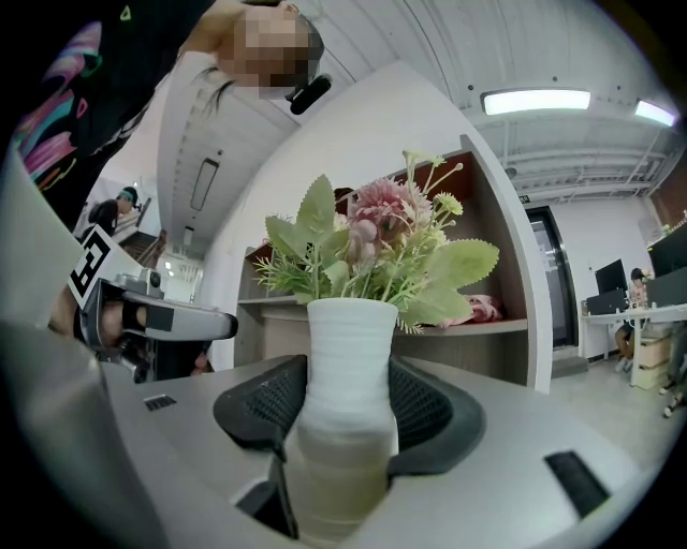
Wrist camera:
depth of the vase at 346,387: 80 mm
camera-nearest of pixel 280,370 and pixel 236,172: pixel 280,370
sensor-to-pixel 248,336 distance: 644 mm
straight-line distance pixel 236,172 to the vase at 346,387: 2615 mm
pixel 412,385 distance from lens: 70 mm
